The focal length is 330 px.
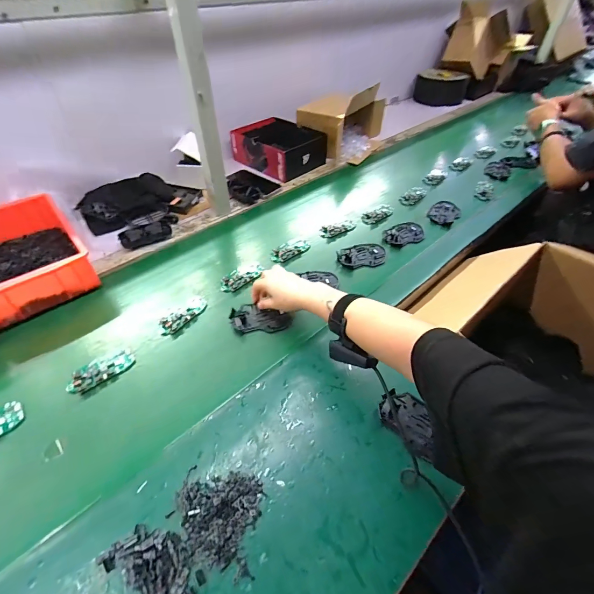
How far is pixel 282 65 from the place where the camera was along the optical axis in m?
1.219

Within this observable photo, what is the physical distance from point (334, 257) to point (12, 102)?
2.563 feet

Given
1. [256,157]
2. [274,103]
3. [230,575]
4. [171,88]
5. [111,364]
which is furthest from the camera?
[274,103]

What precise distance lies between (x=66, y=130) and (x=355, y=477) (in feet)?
3.127

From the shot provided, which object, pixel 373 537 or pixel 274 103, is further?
pixel 274 103

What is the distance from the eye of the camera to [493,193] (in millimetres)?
891

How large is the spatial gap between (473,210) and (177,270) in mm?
775

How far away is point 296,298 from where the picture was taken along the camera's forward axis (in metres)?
0.516

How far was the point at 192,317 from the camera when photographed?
60.3cm

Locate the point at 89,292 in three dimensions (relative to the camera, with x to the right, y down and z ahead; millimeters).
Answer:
(-410, -9, 642)

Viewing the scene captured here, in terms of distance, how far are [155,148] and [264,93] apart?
650 millimetres

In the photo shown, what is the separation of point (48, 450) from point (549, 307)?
3.422 ft

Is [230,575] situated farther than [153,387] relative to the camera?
No

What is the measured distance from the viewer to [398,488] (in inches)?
16.45

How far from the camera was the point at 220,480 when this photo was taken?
41.6cm

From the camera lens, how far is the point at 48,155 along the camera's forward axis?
789 millimetres

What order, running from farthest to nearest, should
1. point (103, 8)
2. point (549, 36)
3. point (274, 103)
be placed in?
point (549, 36)
point (274, 103)
point (103, 8)

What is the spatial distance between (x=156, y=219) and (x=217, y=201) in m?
0.152

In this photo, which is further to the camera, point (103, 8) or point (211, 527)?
point (103, 8)

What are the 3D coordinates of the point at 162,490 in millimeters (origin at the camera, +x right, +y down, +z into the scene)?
(-168, 242, 408)

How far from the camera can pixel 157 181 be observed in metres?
0.836

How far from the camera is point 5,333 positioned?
1.869 feet

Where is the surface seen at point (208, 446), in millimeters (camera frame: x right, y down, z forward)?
(-121, 204, 445)
